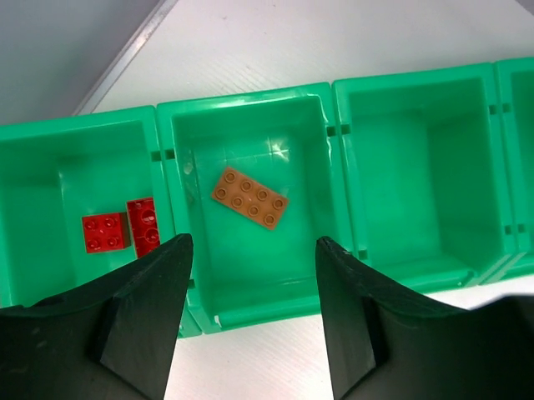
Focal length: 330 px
The red lego seen at (106,233), relative to the gripper: left side or right side?
left
Forward distance along the approach axis, fingertips to the red lego seen at (106,233) (cm)?
7.1
Distance from the jaw tips to the brown lego seen at (236,191) along the approach axis (cm)?
10.9
For the next grasp on the brown lego seen at (236,191), shift left or shift right?
left
